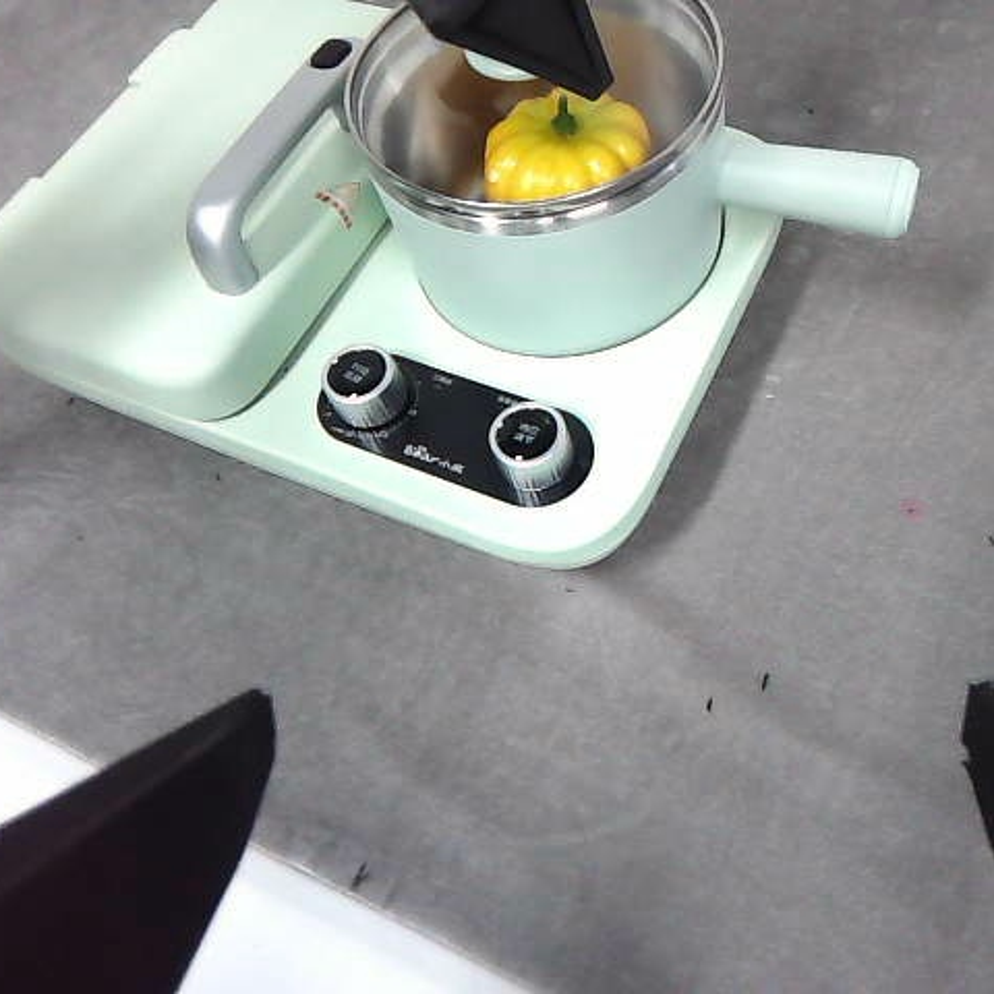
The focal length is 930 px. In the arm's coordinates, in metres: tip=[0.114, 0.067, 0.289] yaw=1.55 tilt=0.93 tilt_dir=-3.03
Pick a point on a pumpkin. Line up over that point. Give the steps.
Pumpkin: pixel (564, 148)
Spot straight below the gripper: (735, 947)
Error right in the picture ≈ -0.051 m
Error up in the picture ≈ 0.312 m
Picture right, in the arm's axes = (cos(yaw), sin(yaw)) = (cos(1.55), sin(1.55)) = (0.021, 1.000)
Picture up, in the arm's axes = (-sin(yaw), cos(yaw)) = (-1.000, 0.021)
Move = error right × picture right + error up × picture up = -0.051 × (0.021, 1.000) + 0.312 × (-1.000, 0.021) = (-0.313, -0.044) m
New position = tip + move = (0.114, 0.067) + (-0.313, -0.044) = (-0.199, 0.023) m
Length of the move = √((-0.313)² + (-0.044)²) = 0.316 m
Lined up already (within 0.02 m)? 0.316 ≥ 0.02, so no
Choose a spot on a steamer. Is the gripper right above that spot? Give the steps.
Steamer: pixel (560, 278)
Spot straight below the gripper: (735, 947)
Error right in the picture ≈ -0.052 m
Error up in the picture ≈ 0.237 m
Picture right, in the arm's axes = (cos(yaw), sin(yaw)) = (cos(1.55), sin(1.55)) = (0.021, 1.000)
Picture up, in the arm's axes = (-sin(yaw), cos(yaw)) = (-1.000, 0.021)
Move = error right × picture right + error up × picture up = -0.052 × (0.021, 1.000) + 0.237 × (-1.000, 0.021) = (-0.238, -0.047) m
New position = tip + move = (0.114, 0.067) + (-0.238, -0.047) = (-0.124, 0.020) m
Length of the move = √((-0.238)² + (-0.047)²) = 0.243 m
Lined up (within 0.02 m)? 0.243 ≥ 0.02, so no
